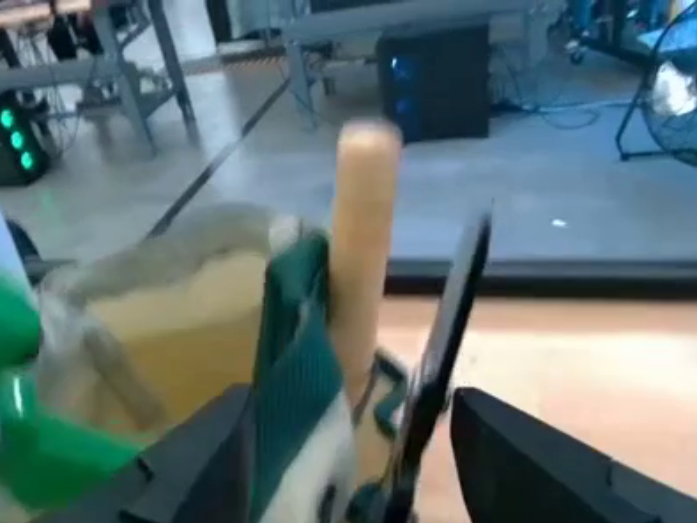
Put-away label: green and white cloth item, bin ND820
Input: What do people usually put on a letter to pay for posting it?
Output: A postage stamp
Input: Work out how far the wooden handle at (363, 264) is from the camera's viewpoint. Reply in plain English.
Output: Close to 16.8 cm.
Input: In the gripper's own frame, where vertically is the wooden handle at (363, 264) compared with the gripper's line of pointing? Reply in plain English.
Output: Target offset 1.0 cm up.
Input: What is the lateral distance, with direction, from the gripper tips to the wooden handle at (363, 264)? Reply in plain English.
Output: About 0.6 cm to the right.
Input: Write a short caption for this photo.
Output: Blurry gripper view of items on a workbench
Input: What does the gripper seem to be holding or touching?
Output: It has a green and white cloth-like item and a pale wooden rod between or right by its dark fingers, though blur makes the grip hard to confirm.
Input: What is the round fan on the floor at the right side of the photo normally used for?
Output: It is used to blow air around and keep a space cool.
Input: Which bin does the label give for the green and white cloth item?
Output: ND820
